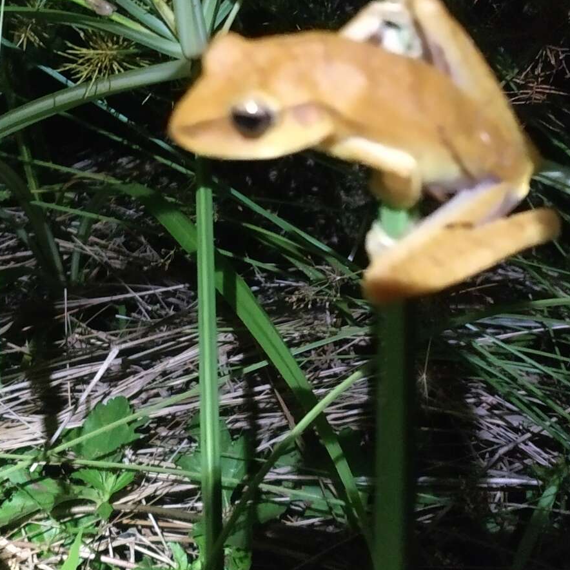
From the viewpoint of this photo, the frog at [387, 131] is 13.4cm away.
